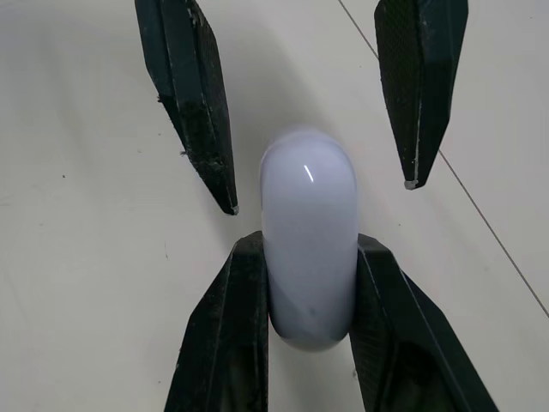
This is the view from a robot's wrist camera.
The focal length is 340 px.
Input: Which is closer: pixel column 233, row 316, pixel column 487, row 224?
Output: Pixel column 233, row 316.
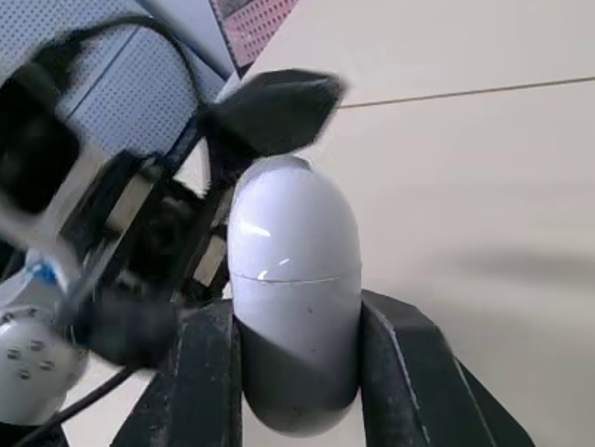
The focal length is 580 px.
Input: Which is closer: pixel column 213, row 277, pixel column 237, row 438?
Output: Pixel column 237, row 438.
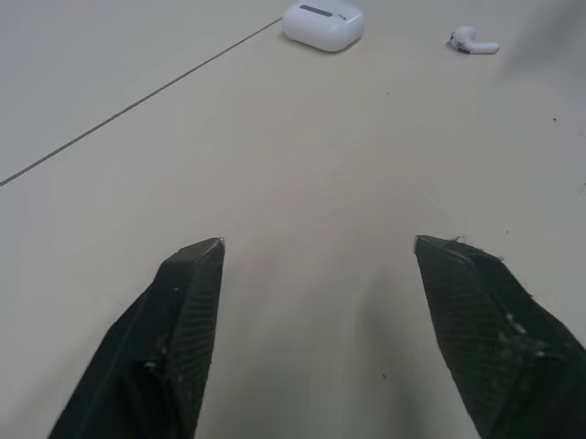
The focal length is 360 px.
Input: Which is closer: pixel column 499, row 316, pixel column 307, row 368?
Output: Pixel column 499, row 316.
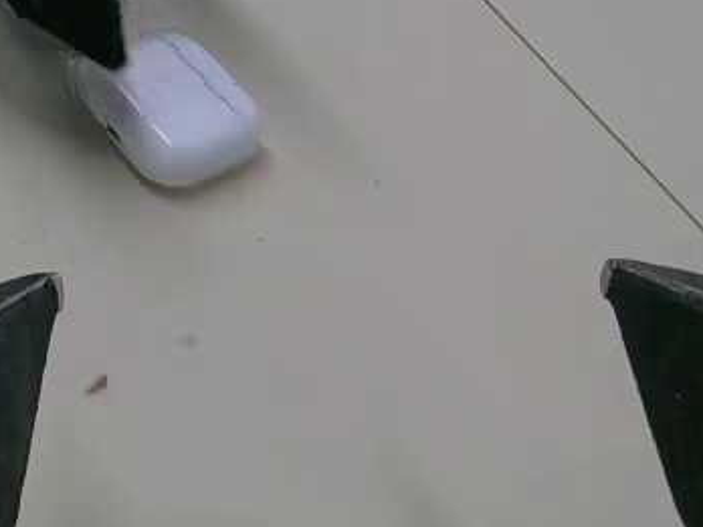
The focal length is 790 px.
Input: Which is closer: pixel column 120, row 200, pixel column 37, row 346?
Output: Pixel column 37, row 346.
